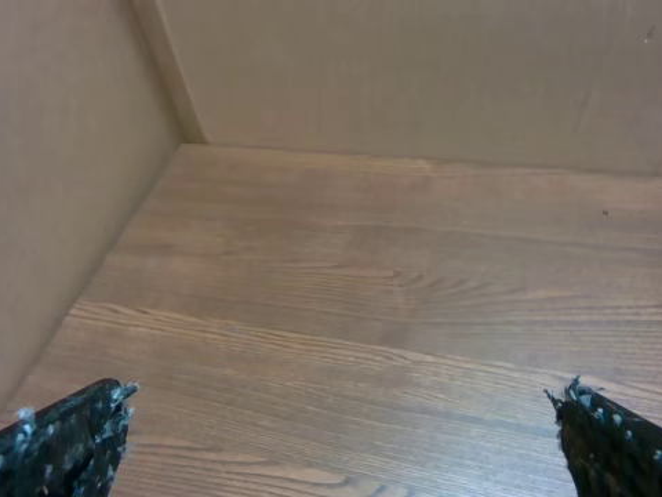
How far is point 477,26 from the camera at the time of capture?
24.14 inches

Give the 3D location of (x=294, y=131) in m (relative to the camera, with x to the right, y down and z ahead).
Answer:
(-0.067, -0.215, 0.834)

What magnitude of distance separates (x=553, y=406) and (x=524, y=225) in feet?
0.922

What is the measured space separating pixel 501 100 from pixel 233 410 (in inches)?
23.28

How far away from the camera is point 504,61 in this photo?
0.638 m

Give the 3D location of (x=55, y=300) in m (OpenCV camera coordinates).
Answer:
(-0.406, 0.076, 0.675)

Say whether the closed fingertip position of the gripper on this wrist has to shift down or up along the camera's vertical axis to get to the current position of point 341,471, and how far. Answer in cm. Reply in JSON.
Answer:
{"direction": "down", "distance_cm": 21.4}

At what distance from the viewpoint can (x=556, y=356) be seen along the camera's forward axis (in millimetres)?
544

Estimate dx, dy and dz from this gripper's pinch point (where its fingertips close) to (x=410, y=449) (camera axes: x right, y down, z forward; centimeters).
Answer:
(8.6, 19.3, 40.5)

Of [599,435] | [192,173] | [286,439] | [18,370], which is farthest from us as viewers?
[192,173]

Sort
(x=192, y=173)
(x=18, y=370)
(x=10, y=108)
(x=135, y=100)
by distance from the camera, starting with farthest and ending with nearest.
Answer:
(x=192, y=173) → (x=135, y=100) → (x=18, y=370) → (x=10, y=108)

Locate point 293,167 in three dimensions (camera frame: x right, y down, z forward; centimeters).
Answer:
(-6.9, -14.9, 83.2)

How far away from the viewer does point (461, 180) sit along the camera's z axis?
75.8 centimetres

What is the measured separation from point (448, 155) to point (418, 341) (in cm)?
36.6

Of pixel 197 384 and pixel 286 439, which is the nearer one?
pixel 286 439

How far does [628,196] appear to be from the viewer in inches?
27.17

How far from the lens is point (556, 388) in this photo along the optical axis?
20.46 inches

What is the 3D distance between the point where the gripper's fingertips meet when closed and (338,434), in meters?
0.464

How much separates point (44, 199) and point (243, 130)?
1.176 ft

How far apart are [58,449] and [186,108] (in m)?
0.866

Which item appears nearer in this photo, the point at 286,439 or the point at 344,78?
the point at 286,439

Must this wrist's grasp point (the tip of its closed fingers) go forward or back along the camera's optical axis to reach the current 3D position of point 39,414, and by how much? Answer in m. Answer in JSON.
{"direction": "back", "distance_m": 0.019}

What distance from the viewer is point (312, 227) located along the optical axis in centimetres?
73.0

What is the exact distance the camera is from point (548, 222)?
67.6cm

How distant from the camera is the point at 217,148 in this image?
2.939 ft

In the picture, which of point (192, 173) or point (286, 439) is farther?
point (192, 173)

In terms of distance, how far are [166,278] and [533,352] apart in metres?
0.537
